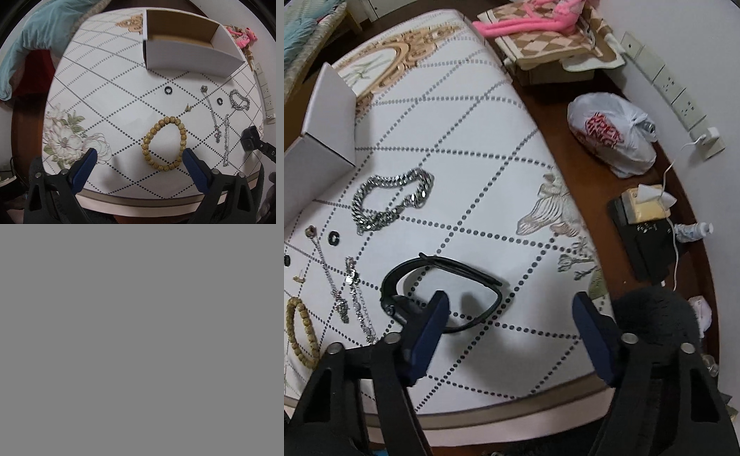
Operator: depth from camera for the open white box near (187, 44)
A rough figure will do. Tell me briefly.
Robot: Roughly 112 millimetres from the viewpoint.
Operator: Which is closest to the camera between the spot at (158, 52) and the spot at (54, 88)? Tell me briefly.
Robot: That would be the spot at (158, 52).
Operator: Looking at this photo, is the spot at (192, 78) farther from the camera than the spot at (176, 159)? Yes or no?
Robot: yes
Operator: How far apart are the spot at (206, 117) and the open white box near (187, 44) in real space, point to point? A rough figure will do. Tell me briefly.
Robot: My estimate is 120 millimetres.
